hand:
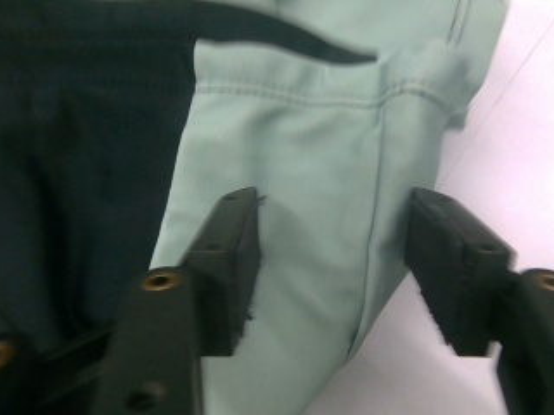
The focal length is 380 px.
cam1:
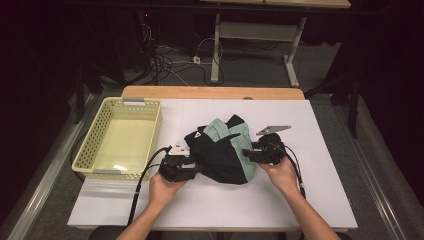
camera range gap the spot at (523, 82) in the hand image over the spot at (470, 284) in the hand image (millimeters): 116
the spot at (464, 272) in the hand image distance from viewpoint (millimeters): 70
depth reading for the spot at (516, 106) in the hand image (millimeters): 179
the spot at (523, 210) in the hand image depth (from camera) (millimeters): 155
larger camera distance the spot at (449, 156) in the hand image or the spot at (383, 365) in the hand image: spot at (449, 156) in the hand image
